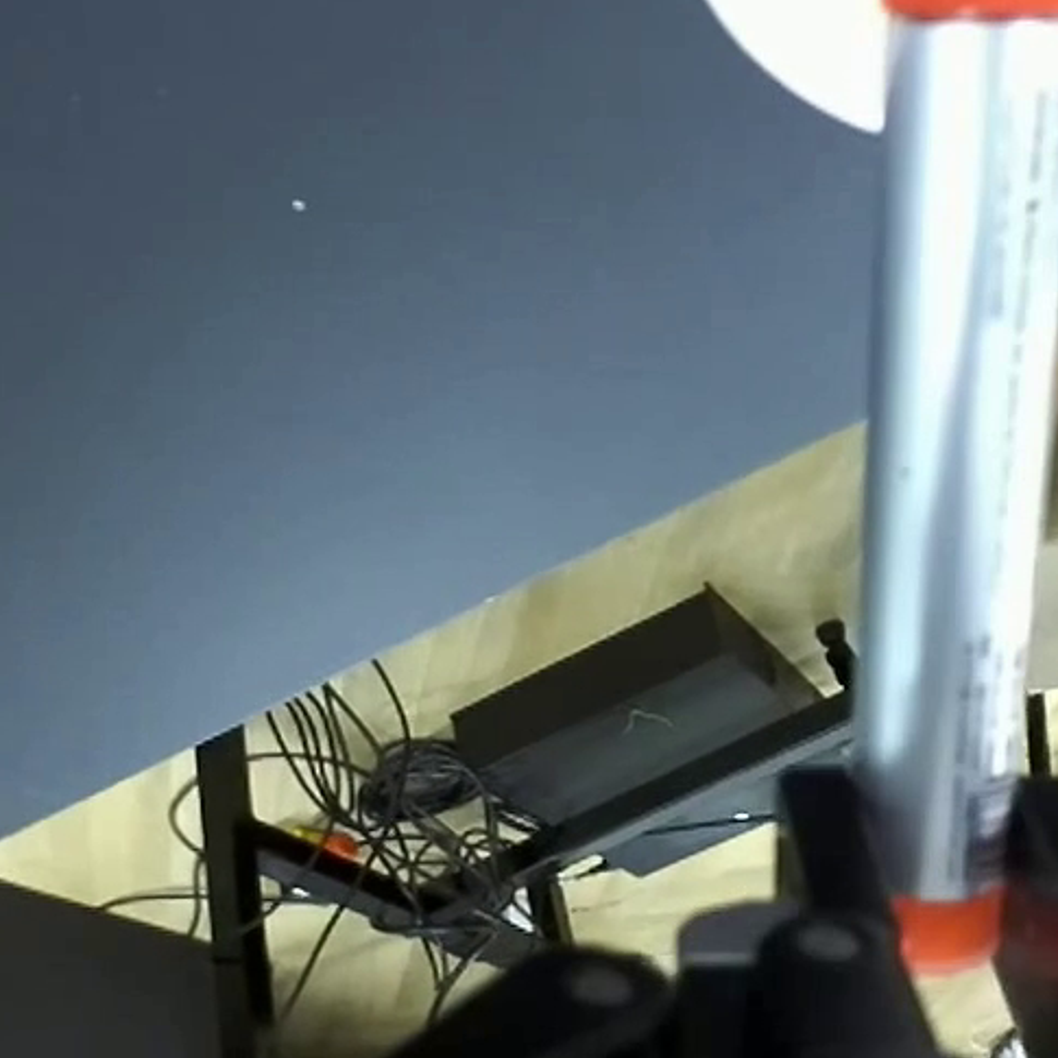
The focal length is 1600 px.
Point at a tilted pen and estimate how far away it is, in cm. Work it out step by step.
Pixel: (971, 433)
Opposite edges: (869, 431), (1046, 444)
Apparent size = sqrt((1046 - 869)**2 + (444 - 431)**2) = 177 px
Actual size ~ 1.6 cm
Distance from the camera = focal length * actual size / apparent size = 1600 * 1.6 / 177 = 14.5 cm
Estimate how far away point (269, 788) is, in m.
1.848
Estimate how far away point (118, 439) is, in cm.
31.8
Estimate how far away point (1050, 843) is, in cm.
15.3
